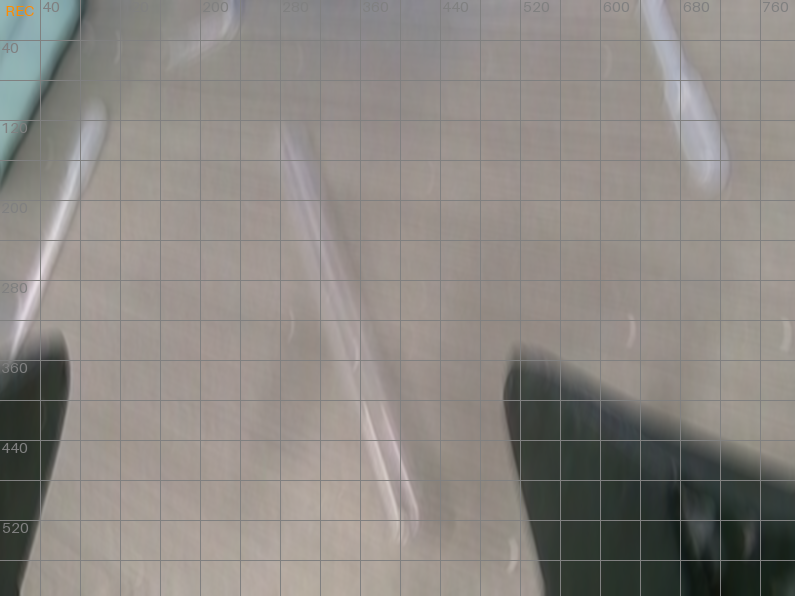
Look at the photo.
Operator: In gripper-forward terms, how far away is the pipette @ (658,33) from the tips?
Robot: 16.2 centimeters
